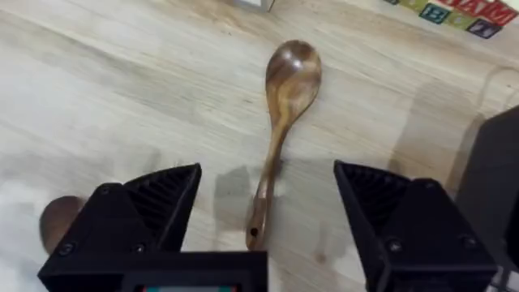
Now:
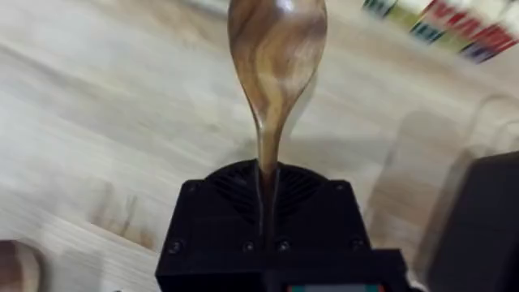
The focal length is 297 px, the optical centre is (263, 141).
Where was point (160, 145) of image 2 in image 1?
[202, 116]
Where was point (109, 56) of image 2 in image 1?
[158, 42]
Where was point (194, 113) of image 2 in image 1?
[231, 88]
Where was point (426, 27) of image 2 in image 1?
[434, 8]
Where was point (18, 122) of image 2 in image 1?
[81, 99]
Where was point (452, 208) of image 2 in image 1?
[468, 162]
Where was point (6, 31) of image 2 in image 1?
[73, 25]
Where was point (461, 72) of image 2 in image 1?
[469, 47]
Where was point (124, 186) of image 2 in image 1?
[170, 152]
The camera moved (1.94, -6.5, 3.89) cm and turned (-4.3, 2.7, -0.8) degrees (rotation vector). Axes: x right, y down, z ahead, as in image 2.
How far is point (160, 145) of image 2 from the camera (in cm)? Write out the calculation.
In image 1: (202, 116)
Lens distortion: small
With the camera's turn undone = (202, 116) rotated by (4.3, -2.7, 0.8) degrees = (187, 92)
Disparity in y = 92 - 145 = -53 px
Pixels from centre = 92 - 141 = -49 px
Depth = (focal length * move down - pixels from centre * move ahead) / disparity = (297 * (-6.5) - (-49) * 3.89) / (-53) = (-1930.5 - (-190.61)) / (-53) = -1739.89 / (-53) = 32.8 cm
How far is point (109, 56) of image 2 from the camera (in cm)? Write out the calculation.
In image 1: (158, 42)
Lens distortion: small
With the camera's turn undone = (158, 42) rotated by (4.3, -2.7, 0.8) degrees = (140, 13)
Disparity in y = 13 - 56 = -43 px
Pixels from centre = 13 - 141 = -128 px
Depth = (focal length * move down - pixels from centre * move ahead) / disparity = (297 * (-6.5) - (-128) * 3.89) / (-43) = (-1930.5 - (-497.92)) / (-43) = -1432.58 / (-43) = 33.3 cm
